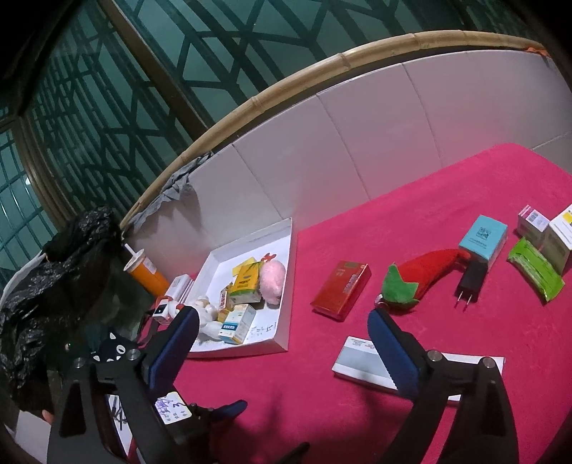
depth at point (160, 276) (inches): 23.1
depth of the long sealant box seen at (358, 364) (inches): 7.4
point (206, 401) camera distance (inches): 10.6
farther one between point (110, 347) and point (291, 70): point (291, 70)
point (267, 242) range from camera (inches): 21.1
estimated 3D distance, the long sealant box seen at (358, 364) to point (291, 70) (inches): 26.9
point (160, 276) distance from point (353, 212) (inches): 22.1
